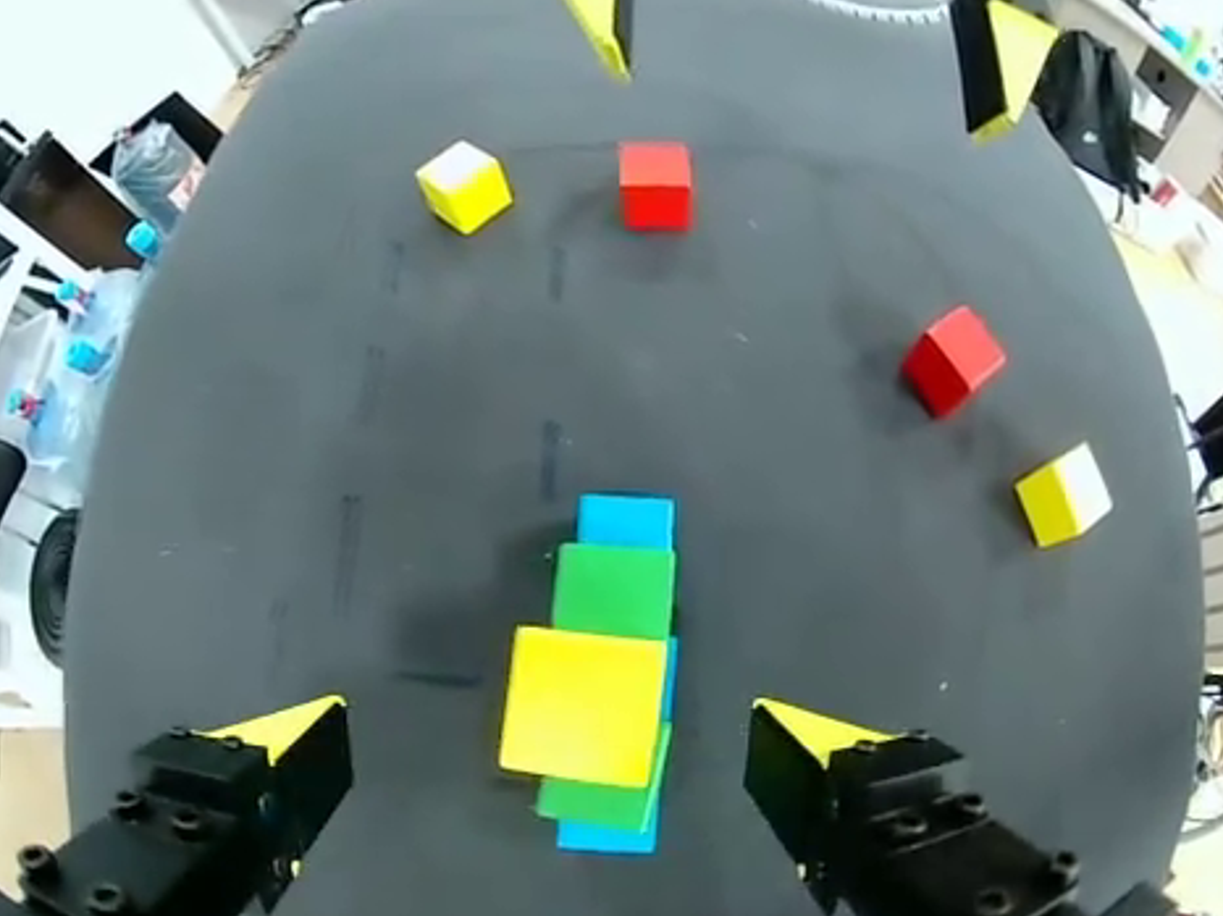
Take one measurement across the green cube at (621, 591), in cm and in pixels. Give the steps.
True span ≈ 3.1 cm
Opposite edges: (554, 586), (674, 595)
Apparent span = √((674 - 554)² + (595 - 586)²) = 120 px
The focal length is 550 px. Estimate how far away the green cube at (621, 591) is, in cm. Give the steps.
Depth = focal length × true span / apparent span = 550 × 3.1 / 120 = 14.2 cm
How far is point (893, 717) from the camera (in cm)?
16.6
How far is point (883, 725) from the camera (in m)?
0.17
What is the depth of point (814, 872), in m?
0.07
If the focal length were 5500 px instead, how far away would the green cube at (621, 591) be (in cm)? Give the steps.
Depth = focal length × true span / apparent span = 5500 × 3.1 / 120 = 142.1 cm
